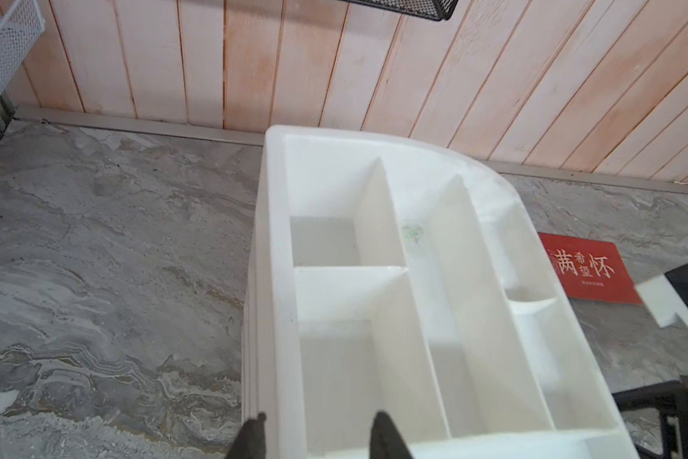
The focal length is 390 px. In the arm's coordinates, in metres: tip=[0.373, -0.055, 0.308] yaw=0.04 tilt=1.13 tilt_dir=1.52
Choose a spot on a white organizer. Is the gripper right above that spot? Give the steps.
White organizer: at (410, 312)
Where the gripper would land: (301, 448)
Offset right in the image ≈ 0.048 m
Offset up in the image ≈ 0.050 m
Image right, in the arm's axes = (cos(yaw), sin(yaw)) = (cos(0.04), sin(0.04)) = (0.999, 0.040)
Image up, in the arm's axes = (-sin(yaw), cos(yaw)) = (-0.040, 0.999)
Move = offset right × image right + offset up × image up = 0.048 × (0.999, 0.040) + 0.050 × (-0.040, 0.999) = (0.046, 0.052) m
Goal = tip + move = (0.373, -0.055) + (0.046, 0.052) = (0.419, -0.003) m
Distance to move = √(0.046² + 0.052²) = 0.069 m
Lined up (within 0.02 m)? 0.069 ≥ 0.02, so no
